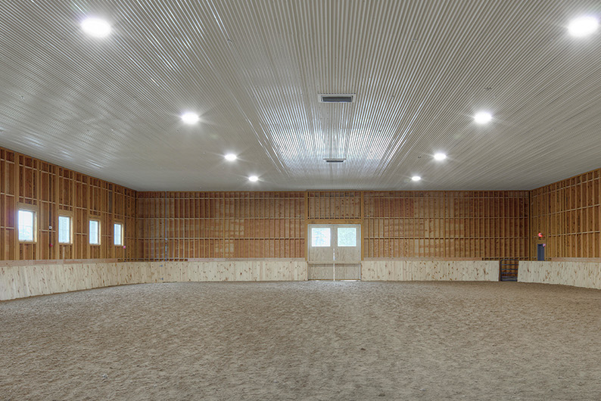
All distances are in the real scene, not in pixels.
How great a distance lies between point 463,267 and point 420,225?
9.58 feet

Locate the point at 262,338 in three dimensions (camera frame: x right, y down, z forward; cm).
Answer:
(-56, 209, 886)

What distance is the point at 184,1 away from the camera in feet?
23.2

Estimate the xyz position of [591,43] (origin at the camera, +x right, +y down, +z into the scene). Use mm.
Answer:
(4266, -2300, 8150)

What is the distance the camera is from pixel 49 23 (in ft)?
25.8

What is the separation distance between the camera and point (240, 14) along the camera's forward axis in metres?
7.46

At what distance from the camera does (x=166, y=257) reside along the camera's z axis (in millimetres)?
28816

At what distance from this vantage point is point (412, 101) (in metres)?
11.7

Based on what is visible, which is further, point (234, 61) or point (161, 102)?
point (161, 102)

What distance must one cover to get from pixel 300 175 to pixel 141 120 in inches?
398

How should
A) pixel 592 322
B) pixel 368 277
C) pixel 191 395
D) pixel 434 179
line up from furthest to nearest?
pixel 368 277 > pixel 434 179 > pixel 592 322 > pixel 191 395

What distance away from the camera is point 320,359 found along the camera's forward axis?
7.16 m

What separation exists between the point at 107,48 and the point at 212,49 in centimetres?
158

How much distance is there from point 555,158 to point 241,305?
11197 mm

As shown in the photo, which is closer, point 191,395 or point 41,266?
point 191,395

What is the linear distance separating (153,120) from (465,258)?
759 inches

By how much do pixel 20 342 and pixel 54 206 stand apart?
12.8m

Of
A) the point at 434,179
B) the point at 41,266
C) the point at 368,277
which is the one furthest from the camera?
the point at 368,277

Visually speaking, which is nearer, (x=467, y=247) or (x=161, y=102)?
(x=161, y=102)

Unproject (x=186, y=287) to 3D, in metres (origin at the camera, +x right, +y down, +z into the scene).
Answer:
(-4.25, 3.25, 22.08)

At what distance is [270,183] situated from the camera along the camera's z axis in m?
25.6

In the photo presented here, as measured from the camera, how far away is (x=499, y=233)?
2825 cm

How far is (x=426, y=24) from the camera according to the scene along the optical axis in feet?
25.3
